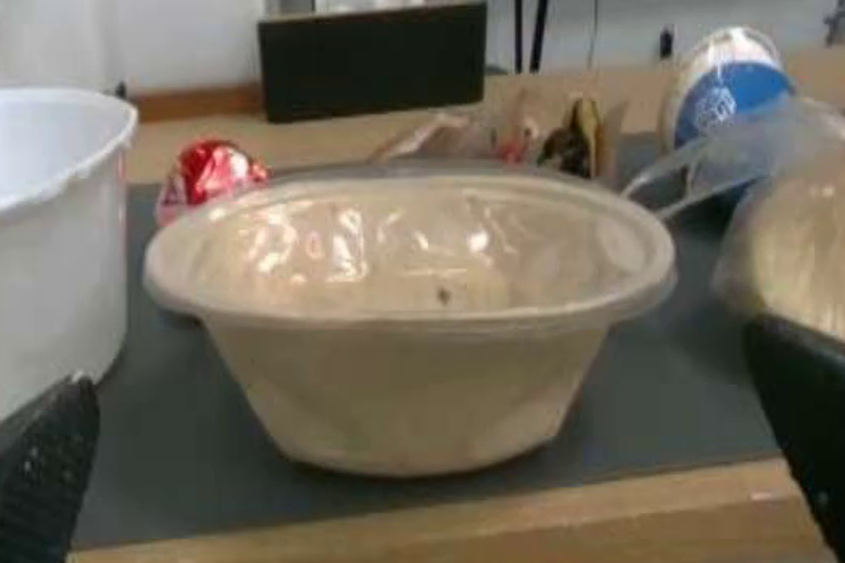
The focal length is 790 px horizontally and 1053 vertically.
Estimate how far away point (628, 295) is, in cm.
26.8
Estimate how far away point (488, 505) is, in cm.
29.5
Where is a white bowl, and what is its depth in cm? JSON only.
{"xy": [408, 320], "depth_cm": 25.2}
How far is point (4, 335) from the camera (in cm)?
32.4
